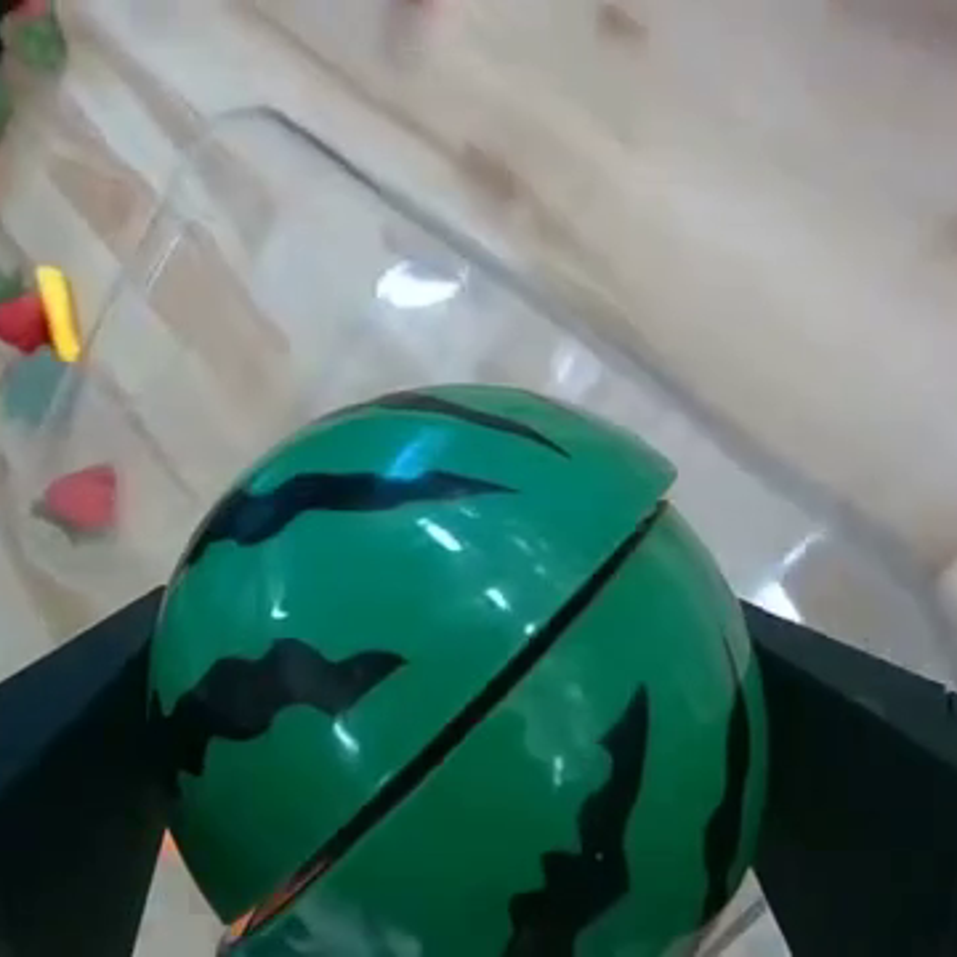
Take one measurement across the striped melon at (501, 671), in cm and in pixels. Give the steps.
Real size ≈ 5.6 cm
Endpoints: (152, 671), (761, 671)
Size in pixels = 761 - 152 = 609 px
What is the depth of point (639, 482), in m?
0.077
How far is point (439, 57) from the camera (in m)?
0.347
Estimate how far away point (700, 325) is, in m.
0.280
